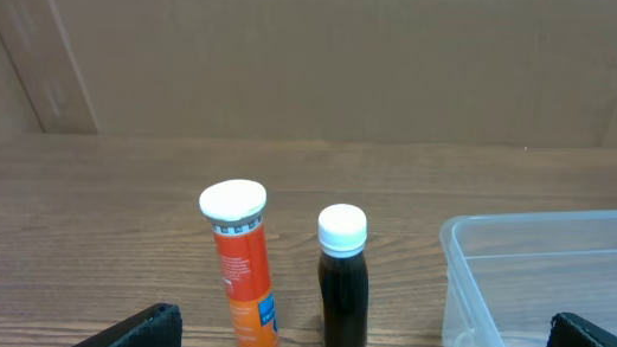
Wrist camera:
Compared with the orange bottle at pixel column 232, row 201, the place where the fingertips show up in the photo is lower.
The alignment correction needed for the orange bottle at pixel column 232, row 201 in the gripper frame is 6.7 cm left and 2.0 cm down.
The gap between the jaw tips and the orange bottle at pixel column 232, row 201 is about 12.6 cm.
